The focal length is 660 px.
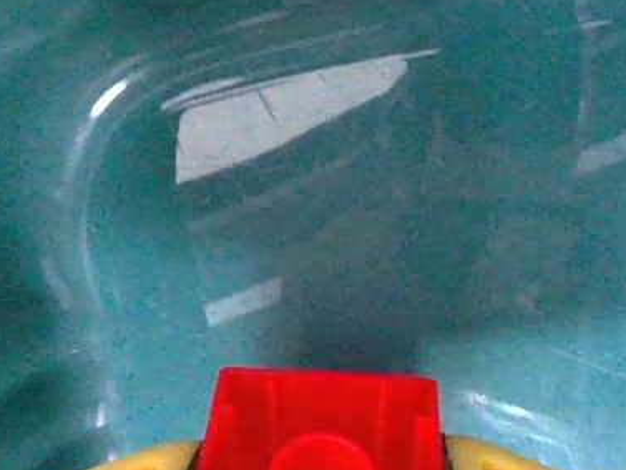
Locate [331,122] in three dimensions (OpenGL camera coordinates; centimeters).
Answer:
(0.3, 1.8, -10.6)

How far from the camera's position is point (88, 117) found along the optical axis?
10.4 cm

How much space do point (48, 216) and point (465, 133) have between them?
0.071 m

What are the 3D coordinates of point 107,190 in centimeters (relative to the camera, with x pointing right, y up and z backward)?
(-3.6, 0.8, -11.3)

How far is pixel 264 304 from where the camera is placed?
118 millimetres

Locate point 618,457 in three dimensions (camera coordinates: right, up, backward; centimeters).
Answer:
(5.1, -3.7, -10.9)

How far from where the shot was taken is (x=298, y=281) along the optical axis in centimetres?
11.5

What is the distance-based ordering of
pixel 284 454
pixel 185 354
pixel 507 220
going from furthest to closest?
1. pixel 185 354
2. pixel 507 220
3. pixel 284 454

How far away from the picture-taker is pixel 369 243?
110 mm

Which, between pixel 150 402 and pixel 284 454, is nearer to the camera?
pixel 284 454

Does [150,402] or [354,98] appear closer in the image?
[354,98]

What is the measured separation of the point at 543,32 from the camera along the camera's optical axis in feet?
0.308

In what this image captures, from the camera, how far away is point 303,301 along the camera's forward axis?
0.380 ft

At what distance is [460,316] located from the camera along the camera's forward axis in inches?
4.31

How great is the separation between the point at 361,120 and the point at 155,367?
0.062 metres

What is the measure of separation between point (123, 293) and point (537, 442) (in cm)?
7.9

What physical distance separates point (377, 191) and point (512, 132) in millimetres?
23

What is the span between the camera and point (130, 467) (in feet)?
0.267

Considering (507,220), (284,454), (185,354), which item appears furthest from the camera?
(185,354)

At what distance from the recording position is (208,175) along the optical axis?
113 mm

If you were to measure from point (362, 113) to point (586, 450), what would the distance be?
6.8 cm

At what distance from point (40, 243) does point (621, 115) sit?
0.097 m

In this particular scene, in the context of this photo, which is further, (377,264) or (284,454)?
(377,264)
